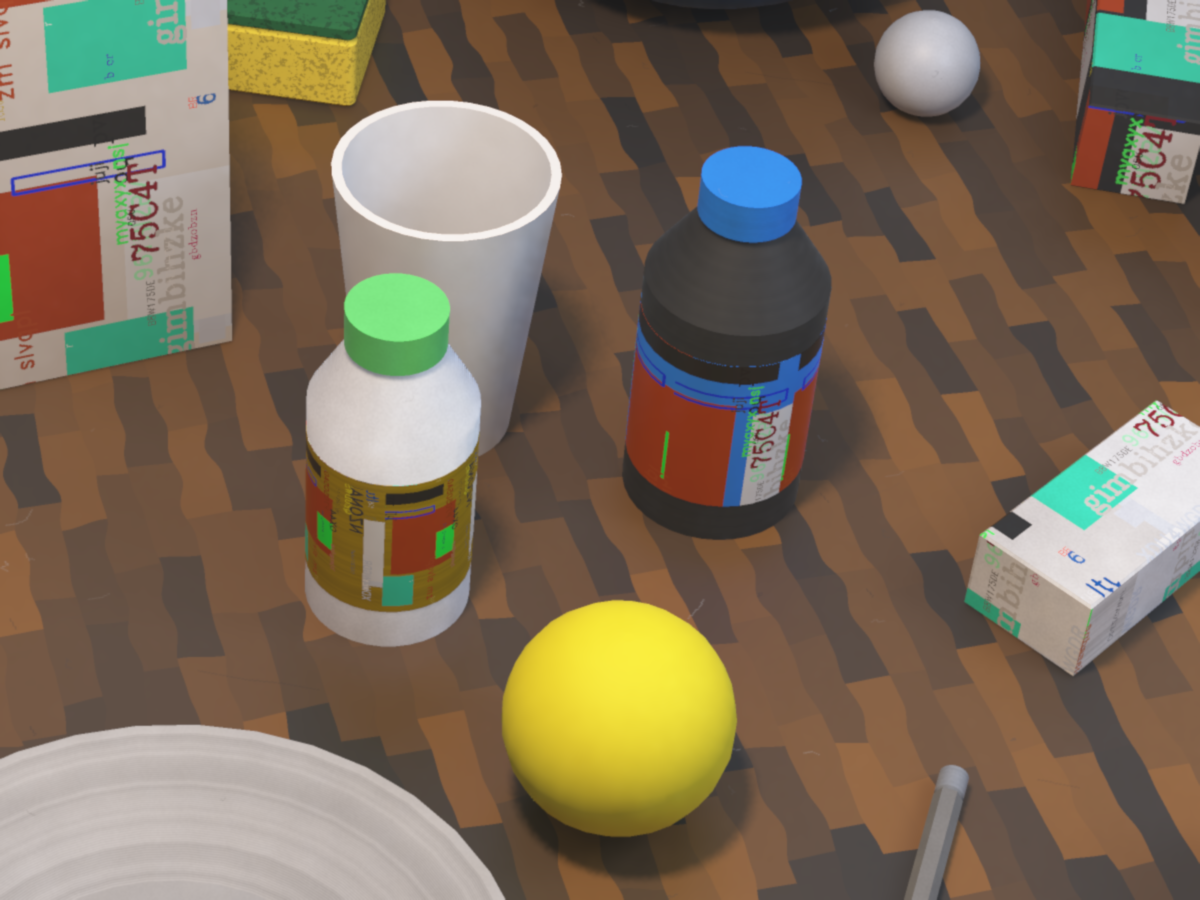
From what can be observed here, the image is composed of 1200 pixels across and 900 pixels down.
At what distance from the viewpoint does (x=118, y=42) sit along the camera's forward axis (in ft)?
2.898

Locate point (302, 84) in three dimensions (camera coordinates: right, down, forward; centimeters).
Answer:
(-11.0, -13.6, 107.8)

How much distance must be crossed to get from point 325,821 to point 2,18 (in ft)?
0.843

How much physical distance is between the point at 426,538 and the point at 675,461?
0.095m

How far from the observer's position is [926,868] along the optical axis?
82.6cm

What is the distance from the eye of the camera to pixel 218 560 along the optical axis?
2.973ft

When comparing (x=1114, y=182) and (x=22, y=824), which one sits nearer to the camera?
(x=22, y=824)

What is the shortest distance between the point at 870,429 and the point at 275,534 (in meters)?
0.204

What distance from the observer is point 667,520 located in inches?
36.59

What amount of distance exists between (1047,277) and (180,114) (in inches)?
12.69

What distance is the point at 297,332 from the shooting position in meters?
0.989

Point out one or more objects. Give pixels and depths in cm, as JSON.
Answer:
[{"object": "bottle", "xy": [391, 469], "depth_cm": 83.5}, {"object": "cup", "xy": [454, 194], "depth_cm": 93.8}]

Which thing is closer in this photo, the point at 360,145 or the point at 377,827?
the point at 377,827

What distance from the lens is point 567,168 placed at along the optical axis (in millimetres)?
1067

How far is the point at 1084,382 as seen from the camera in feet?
3.281

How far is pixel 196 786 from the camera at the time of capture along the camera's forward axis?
2.688 ft

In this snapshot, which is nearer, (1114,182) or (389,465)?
(389,465)

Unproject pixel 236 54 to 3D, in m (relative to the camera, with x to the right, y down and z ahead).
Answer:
(-0.134, -0.146, 1.073)
